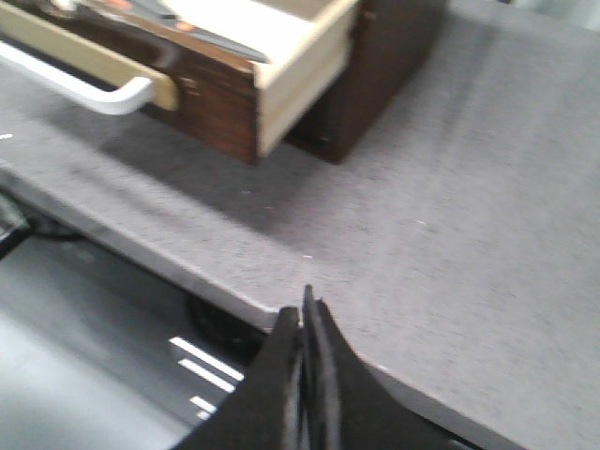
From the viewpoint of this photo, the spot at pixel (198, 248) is 40.2 cm away.
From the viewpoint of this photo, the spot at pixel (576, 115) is 54.4 cm away.
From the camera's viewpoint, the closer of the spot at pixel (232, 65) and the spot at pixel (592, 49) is the spot at pixel (232, 65).
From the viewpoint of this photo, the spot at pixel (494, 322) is 37.2 cm away.
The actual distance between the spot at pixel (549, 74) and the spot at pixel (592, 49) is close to 10.5 cm.
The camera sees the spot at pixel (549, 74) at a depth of 59.6 cm.
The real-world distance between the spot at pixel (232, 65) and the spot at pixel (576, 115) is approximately 46.2 cm.
